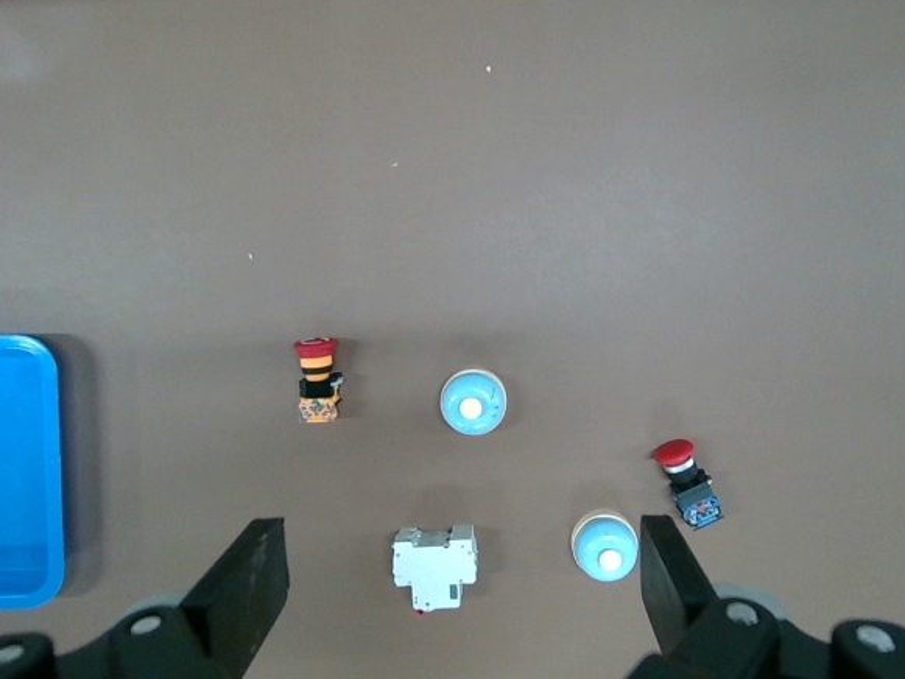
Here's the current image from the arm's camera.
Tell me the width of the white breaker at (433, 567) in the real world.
8 cm
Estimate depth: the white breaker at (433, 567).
56 cm
